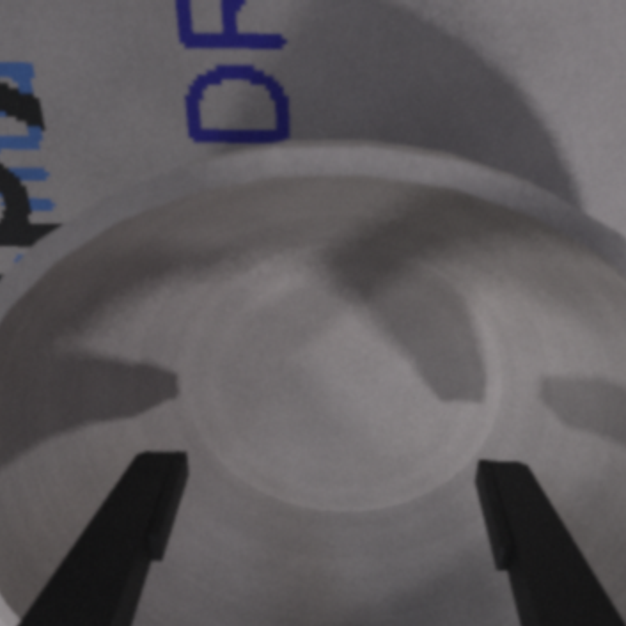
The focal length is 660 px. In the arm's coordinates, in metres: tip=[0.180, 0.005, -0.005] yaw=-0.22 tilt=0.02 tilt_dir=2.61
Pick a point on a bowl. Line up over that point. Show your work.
Bowl: pixel (343, 399)
Where the gripper would land: (335, 409)
Error right in the image ≈ 0.002 m
Error up in the image ≈ 0.002 m
Image right, in the arm's axes = (cos(yaw), sin(yaw)) = (cos(-0.22), sin(-0.22)) = (0.976, -0.218)
Image up, in the arm's axes = (-sin(yaw), cos(yaw)) = (0.218, 0.976)
Move = error right * image right + error up * image up = 0.002 * (0.976, -0.218) + 0.002 * (0.218, 0.976) = (0.002, 0.002) m
Goal = tip + move = (0.180, 0.005) + (0.002, 0.002) = (0.182, 0.007) m
Distance to move = sqrt(0.002^2 + 0.002^2) = 0.003 m
Already lined up (within 0.02 m)? 0.003 < 0.02, so yes
